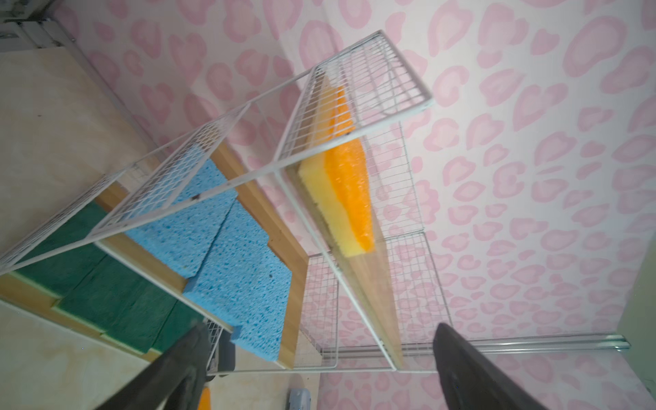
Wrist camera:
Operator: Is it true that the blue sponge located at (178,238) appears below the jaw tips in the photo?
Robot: No.
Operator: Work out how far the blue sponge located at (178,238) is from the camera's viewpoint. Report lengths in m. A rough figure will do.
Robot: 0.22 meters.
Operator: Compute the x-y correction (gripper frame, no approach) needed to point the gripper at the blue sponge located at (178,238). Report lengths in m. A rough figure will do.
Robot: 0.13 meters left, 0.04 meters down.
